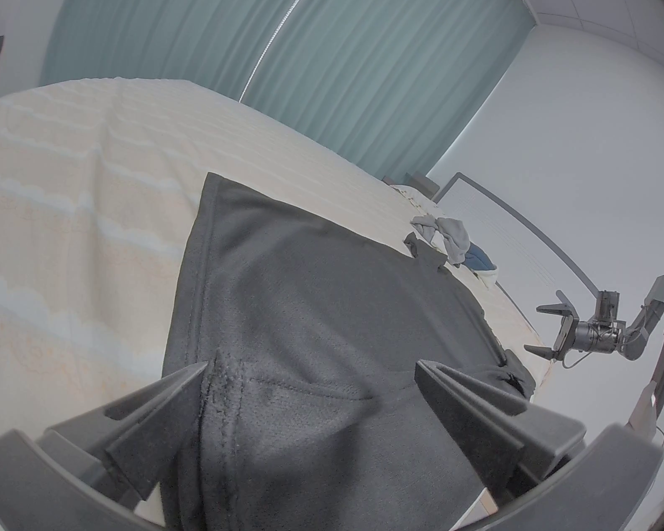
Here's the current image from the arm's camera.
**Question:** Which is further off, the point at (257, 329) or the point at (337, 116)?
**Answer:** The point at (337, 116).

**Question:** Which is the more faraway one, the point at (123, 305) or the point at (341, 95)?
**Answer:** The point at (341, 95).

**Question:** Distance of the point at (170, 88) relative to the point at (437, 106)? Roughly is fine. Don't use digits.
**Answer:** One hundred eighty-seven centimetres.

**Question:** Depth-wise, how much farther is the point at (437, 106) than the point at (285, 102)? Roughly is fine. Don't use digits.
**Answer:** Twenty-seven centimetres.

**Question:** Distance of the point at (170, 88) from the lens? Roughly is fine. Don't use digits.
**Answer:** Forty-seven centimetres.

**Question:** I want to know how far the point at (285, 102) is from the point at (257, 329). Roughly is fine. Don't use digits.
**Answer:** One hundred fifty-five centimetres.

